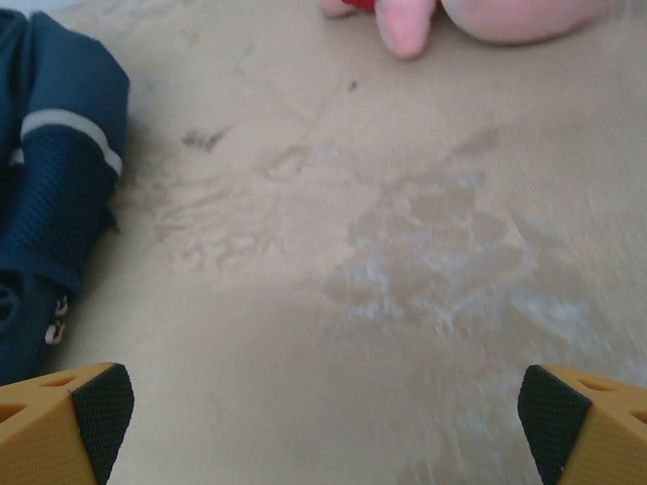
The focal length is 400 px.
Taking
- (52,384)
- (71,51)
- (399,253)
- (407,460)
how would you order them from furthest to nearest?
(71,51) > (399,253) > (407,460) > (52,384)

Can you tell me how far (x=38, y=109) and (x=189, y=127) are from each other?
0.273 ft

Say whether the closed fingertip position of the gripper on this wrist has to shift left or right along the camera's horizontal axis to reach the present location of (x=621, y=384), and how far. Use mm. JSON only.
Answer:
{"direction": "right", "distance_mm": 59}

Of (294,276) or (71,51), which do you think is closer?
(294,276)

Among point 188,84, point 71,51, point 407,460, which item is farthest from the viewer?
point 188,84

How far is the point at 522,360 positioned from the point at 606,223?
0.067 metres

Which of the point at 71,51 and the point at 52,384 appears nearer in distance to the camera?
the point at 52,384

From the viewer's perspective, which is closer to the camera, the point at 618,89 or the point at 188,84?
the point at 618,89

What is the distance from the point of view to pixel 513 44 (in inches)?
8.80

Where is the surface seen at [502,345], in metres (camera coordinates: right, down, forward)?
(0.065, 0.038, 0.142)

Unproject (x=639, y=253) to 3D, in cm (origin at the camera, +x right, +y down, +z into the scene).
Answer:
(11.9, 0.5, 14.7)

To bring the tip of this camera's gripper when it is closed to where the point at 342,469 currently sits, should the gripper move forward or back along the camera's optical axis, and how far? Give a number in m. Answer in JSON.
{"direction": "forward", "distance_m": 0.040}

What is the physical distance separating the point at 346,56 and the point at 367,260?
15.4cm

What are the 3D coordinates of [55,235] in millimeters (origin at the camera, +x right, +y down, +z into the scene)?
(-121, -2, 179)

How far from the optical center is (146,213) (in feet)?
0.743

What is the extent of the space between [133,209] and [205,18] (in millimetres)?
203

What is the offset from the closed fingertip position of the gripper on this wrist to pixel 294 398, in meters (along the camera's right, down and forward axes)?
(-0.011, 0.026, 0.057)

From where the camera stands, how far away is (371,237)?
18.0 centimetres

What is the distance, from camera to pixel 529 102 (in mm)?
199

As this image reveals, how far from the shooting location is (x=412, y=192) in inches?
7.39

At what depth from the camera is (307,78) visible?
25.6 cm

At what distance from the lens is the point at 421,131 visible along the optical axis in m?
0.207

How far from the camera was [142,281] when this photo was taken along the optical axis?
0.659 feet

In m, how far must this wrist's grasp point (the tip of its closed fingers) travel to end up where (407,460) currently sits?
0.061

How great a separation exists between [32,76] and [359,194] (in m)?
0.201

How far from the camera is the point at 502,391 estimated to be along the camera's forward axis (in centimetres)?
13.4
